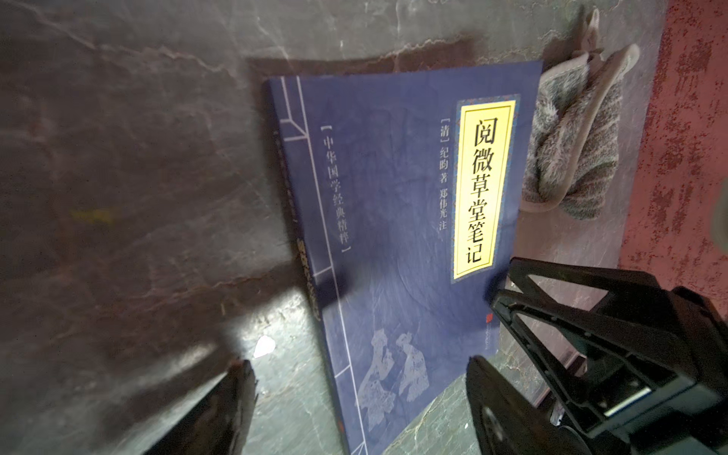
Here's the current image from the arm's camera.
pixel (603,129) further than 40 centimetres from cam Nope
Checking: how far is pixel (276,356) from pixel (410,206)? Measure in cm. ~8.9 centimetres
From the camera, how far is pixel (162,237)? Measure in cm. ~8.3 centimetres
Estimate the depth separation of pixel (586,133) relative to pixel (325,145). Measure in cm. ~10.0 centimetres
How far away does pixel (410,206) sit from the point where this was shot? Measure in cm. ~12.6 centimetres
